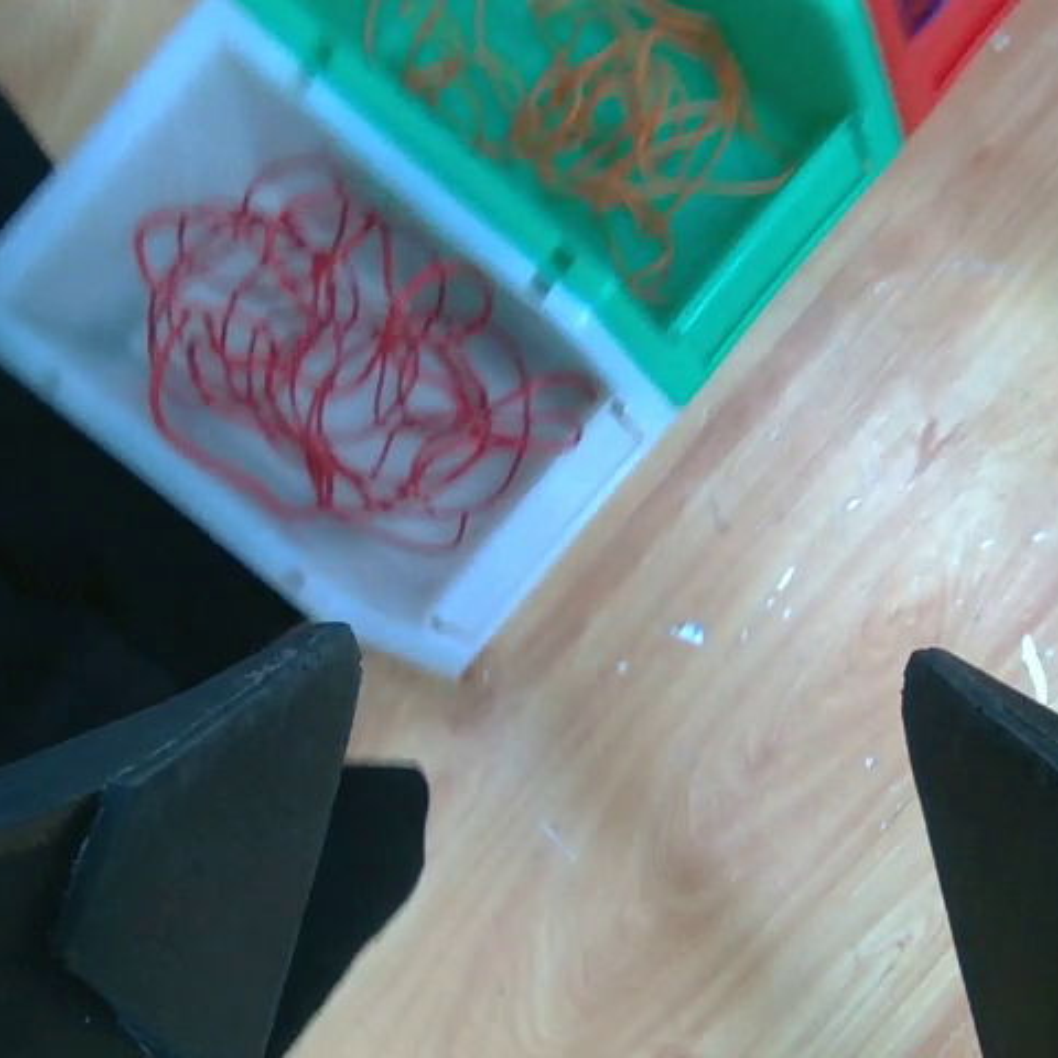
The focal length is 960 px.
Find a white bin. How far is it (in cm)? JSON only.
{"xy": [221, 109], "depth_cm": 28.4}
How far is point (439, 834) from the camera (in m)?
0.360
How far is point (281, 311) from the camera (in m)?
0.332
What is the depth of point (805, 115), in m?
0.334
